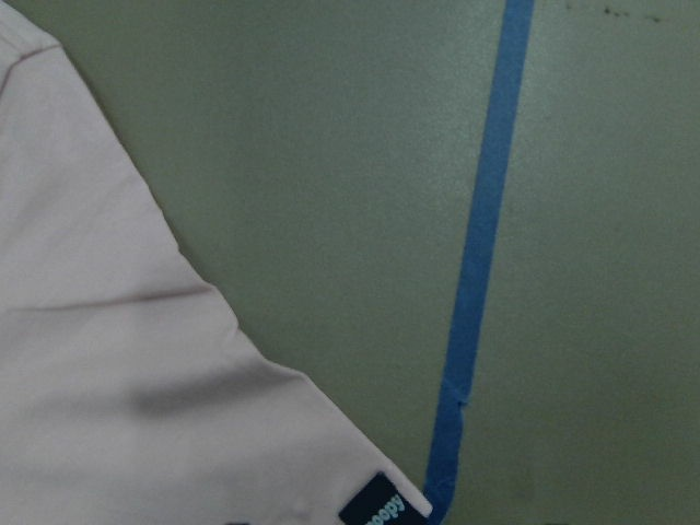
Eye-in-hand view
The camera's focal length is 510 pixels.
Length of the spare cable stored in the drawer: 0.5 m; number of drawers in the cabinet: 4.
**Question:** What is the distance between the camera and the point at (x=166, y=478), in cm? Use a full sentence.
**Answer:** The point at (x=166, y=478) appears at a camera distance of 16.8 cm.

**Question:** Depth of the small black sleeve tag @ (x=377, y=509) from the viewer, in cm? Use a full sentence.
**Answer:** The depth of the small black sleeve tag @ (x=377, y=509) is 16.3 cm.

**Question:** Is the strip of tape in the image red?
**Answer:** No, it is not.

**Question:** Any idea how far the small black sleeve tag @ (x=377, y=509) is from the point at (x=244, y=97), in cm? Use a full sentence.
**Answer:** A straight line from the small black sleeve tag @ (x=377, y=509) to the point at (x=244, y=97) would be 15.0 cm long.

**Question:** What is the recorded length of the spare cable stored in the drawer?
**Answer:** The recorded length of the spare cable is 0.5 m.

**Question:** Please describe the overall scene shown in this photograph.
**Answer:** A piece of pale, pinkish-white fabric with soft creases occupies the left and lower left of the view, with a small dark label bearing light lettering near its lower corner. It rests against a plain, dull green surface. A strip of blue tape runs from the top of the frame to the bottom, to the right of the fabric.

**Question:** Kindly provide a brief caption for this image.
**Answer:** Pale fabric with a dark label lies beside a strip of blue tape on a green surface.

